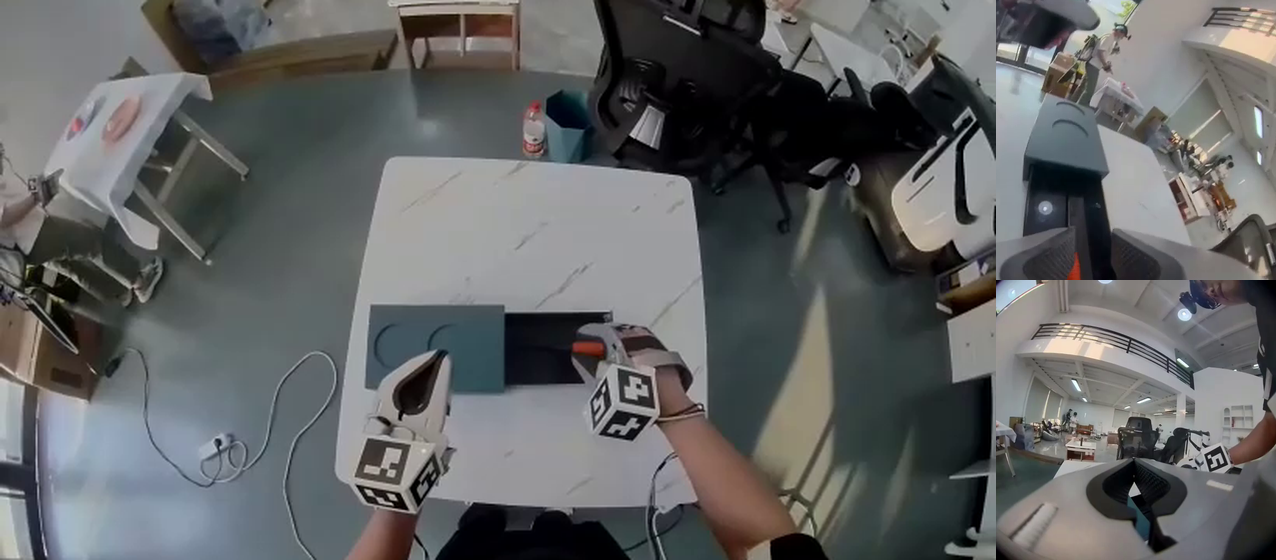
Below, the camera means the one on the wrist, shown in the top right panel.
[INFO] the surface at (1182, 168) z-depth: 4.720 metres
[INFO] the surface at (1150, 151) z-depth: 0.656 metres
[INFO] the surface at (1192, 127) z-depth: 4.725 metres
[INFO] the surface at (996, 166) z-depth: 0.142 metres
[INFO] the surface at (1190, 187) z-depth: 1.683 metres
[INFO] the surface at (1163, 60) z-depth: 3.010 metres
